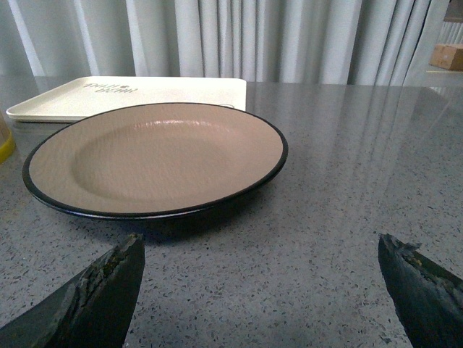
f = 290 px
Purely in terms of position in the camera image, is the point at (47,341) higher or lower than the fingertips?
Lower

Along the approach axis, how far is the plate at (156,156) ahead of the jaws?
200 mm

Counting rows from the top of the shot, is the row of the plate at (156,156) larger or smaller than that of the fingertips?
Smaller

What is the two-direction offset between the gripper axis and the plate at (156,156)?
88 mm to the left, 64 mm down

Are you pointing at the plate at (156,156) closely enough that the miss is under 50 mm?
No

